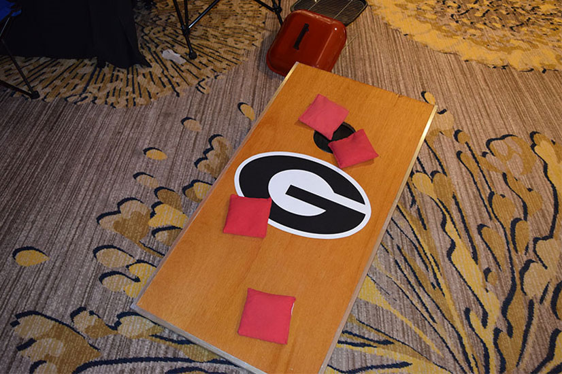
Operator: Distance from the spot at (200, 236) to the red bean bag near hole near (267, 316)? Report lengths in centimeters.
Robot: Approx. 36.2 centimeters
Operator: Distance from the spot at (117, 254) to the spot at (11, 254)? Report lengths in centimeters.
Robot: Approx. 43.0 centimeters
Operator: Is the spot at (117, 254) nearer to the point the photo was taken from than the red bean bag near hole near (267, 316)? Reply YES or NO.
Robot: NO
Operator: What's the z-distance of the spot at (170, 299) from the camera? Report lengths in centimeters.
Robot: Approx. 158.2 centimeters
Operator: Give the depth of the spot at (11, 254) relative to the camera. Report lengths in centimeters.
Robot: Approx. 205.9 centimeters
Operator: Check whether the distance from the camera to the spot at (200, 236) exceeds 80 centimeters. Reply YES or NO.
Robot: YES
